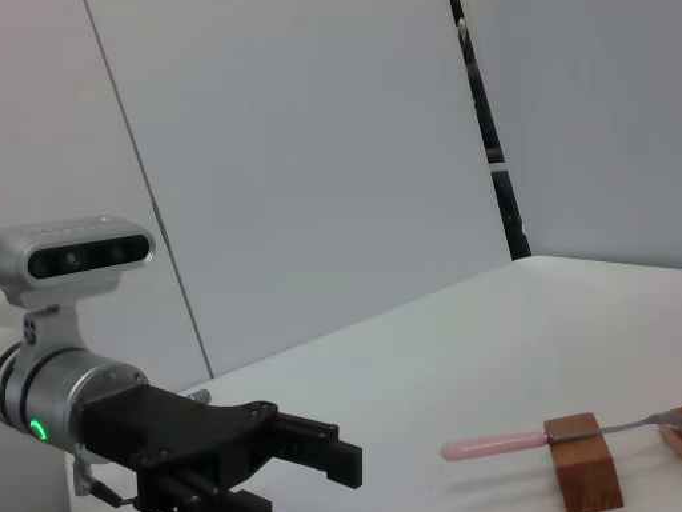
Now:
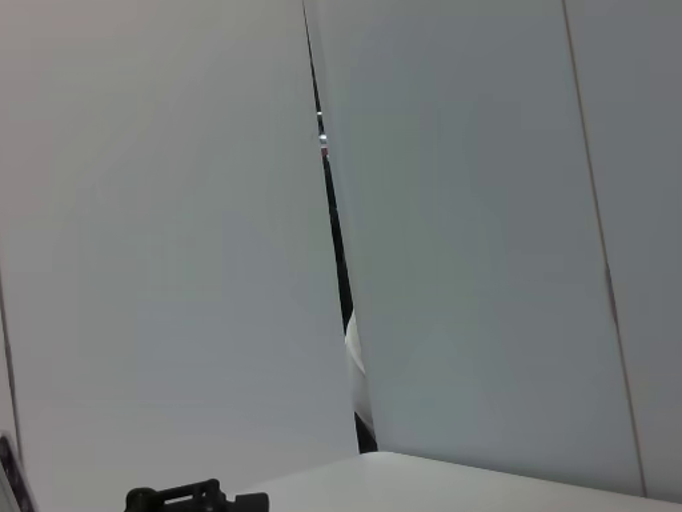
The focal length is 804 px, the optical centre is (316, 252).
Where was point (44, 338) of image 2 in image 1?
[185, 191]
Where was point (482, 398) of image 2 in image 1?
[637, 193]
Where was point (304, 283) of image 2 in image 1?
[433, 96]
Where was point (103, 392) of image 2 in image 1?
[249, 235]
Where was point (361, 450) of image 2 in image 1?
[513, 257]
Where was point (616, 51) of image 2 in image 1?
out of view
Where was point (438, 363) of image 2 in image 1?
[587, 161]
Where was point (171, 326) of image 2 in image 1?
[303, 162]
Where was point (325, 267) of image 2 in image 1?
[454, 75]
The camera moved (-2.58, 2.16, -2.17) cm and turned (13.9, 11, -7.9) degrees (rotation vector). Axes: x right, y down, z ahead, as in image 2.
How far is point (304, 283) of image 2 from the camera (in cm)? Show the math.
Same point in image 1: (433, 96)
Lens distortion: small
Without the rotation = (433, 96) rotated by (-13.9, -11, 7.9) degrees = (283, 300)
Parallax in x = 283 - 304 = -21 px
Pixels from centre = 283 - 316 = -33 px
Depth = (focal length * move right - pixels from centre * move ahead) / parallax = (804 * (-2.58) - (-33) * (-2.17)) / (-21) = (-2074.32 - 71.61) / (-21) = -2145.93 / (-21) = 102.2 cm
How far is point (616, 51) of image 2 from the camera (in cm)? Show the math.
Same point in image 1: out of view, so can't triangulate
Estimated depth ≈ 68.9 cm
